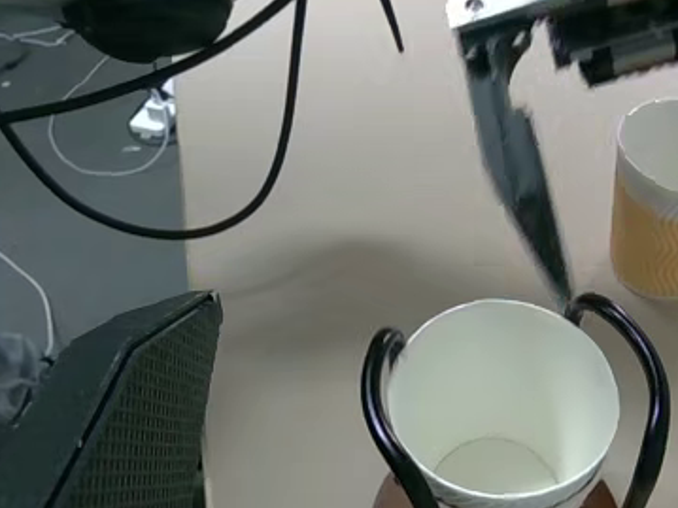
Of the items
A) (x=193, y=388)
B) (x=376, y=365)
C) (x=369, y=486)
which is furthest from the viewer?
(x=369, y=486)

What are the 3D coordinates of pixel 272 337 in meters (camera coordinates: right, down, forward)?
(-0.033, 0.043, 0.394)

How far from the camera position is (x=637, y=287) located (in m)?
0.383

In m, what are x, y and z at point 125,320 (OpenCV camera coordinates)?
(-0.024, 0.007, 0.087)

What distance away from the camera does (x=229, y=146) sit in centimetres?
50.1

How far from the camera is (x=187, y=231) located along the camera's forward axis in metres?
0.446

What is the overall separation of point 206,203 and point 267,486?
0.191m

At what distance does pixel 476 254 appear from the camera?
1.360 ft

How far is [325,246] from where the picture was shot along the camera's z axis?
1.417 feet

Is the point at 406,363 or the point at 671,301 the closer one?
the point at 406,363

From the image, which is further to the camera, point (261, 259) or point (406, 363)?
point (261, 259)

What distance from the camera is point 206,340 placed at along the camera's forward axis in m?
0.099

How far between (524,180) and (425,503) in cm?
9.5

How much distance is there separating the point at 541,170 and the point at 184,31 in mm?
198

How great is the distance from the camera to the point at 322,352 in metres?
0.385

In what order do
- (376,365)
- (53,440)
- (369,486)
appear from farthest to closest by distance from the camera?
(369,486), (376,365), (53,440)

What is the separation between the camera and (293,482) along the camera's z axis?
0.340 meters

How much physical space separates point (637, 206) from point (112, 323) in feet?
1.011

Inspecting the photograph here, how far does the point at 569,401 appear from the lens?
0.261 m

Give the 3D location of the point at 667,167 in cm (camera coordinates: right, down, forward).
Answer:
(16.9, -4.5, 37.4)

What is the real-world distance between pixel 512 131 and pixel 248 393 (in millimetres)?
217

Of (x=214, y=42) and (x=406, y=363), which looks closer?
(x=406, y=363)

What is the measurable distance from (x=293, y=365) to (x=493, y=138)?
0.674 feet
